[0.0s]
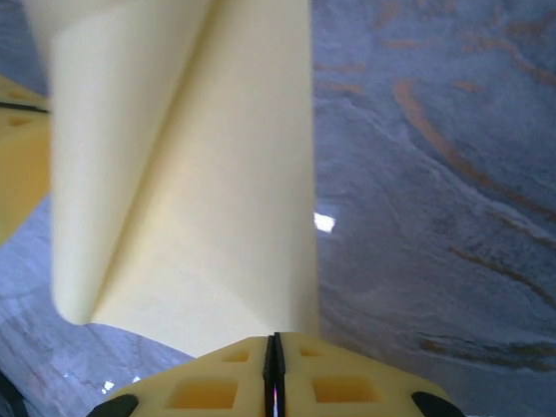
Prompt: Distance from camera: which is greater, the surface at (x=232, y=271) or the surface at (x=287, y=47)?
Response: Between the surface at (x=232, y=271) and the surface at (x=287, y=47), the greater distance from the camera belongs to the surface at (x=232, y=271).

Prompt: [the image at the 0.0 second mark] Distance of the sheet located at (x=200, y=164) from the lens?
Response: Along the camera's viewing axis, the sheet located at (x=200, y=164) is 9.6 cm out.

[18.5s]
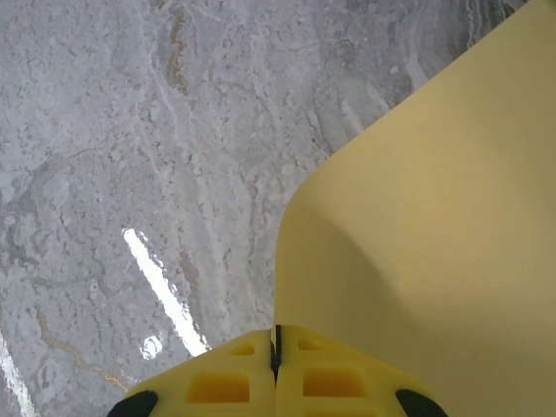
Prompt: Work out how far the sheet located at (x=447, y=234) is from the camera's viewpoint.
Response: The distance between the lens and the sheet located at (x=447, y=234) is 10.3 cm.

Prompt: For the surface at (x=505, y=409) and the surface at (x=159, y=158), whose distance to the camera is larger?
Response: Given the surface at (x=505, y=409) and the surface at (x=159, y=158), the farther one from the lens is the surface at (x=159, y=158).

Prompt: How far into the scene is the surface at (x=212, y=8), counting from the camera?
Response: In this image, the depth of the surface at (x=212, y=8) is roughly 14.3 cm.

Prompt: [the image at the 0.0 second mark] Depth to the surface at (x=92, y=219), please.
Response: The estimated depth of the surface at (x=92, y=219) from the camera is 11.6 cm.

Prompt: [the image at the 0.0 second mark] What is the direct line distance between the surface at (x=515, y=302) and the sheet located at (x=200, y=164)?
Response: In the real scene, the surface at (x=515, y=302) and the sheet located at (x=200, y=164) are separated by 7.1 cm, point to point.

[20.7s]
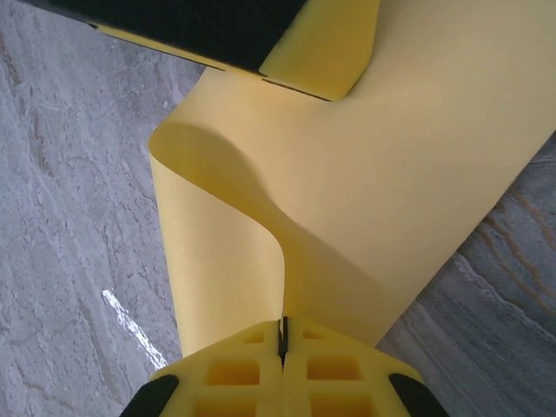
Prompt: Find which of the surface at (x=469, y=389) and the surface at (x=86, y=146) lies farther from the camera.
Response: Between the surface at (x=469, y=389) and the surface at (x=86, y=146), the object deeper in the scene is the surface at (x=86, y=146).

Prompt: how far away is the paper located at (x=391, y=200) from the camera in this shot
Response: The paper located at (x=391, y=200) has a depth from the camera of 8.7 cm.

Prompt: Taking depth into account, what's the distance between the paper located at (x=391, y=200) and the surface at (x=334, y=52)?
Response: Measured in 3D, the distance from the paper located at (x=391, y=200) to the surface at (x=334, y=52) is 3.9 cm.

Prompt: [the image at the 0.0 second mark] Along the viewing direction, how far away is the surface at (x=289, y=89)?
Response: The surface at (x=289, y=89) lies at roughly 7.5 cm from the camera.

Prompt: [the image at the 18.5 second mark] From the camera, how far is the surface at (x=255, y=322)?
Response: Seen from the camera, the surface at (x=255, y=322) lies at a depth of 12.2 cm.

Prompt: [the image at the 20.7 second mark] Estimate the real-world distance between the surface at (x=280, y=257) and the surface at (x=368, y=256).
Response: As the crow flies, the surface at (x=280, y=257) to the surface at (x=368, y=256) is 2.5 cm.

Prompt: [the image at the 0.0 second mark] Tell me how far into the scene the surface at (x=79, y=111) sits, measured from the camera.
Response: The surface at (x=79, y=111) sits 10.3 cm from the camera.

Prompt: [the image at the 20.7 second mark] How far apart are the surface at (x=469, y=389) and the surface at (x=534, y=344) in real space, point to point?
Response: The distance of the surface at (x=469, y=389) from the surface at (x=534, y=344) is about 1.9 cm.

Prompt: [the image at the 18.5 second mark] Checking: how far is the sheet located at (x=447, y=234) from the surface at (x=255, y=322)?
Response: The sheet located at (x=447, y=234) and the surface at (x=255, y=322) sit about 6.3 cm from each other.

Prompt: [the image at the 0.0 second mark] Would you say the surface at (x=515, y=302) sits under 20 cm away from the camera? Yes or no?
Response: yes

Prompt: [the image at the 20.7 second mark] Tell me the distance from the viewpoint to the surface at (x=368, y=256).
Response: The surface at (x=368, y=256) is at a depth of 9.0 cm.

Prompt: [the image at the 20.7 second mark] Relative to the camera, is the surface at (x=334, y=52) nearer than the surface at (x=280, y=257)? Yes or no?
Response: yes

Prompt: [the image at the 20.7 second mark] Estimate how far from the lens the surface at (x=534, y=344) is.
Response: The surface at (x=534, y=344) is at a depth of 7.7 cm.

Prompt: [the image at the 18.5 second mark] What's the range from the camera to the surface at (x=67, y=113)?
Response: Looking through the camera, the surface at (x=67, y=113) is about 15.0 cm away.

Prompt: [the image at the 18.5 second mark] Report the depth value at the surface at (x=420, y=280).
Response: The image puts the surface at (x=420, y=280) at a depth of 10.2 cm.

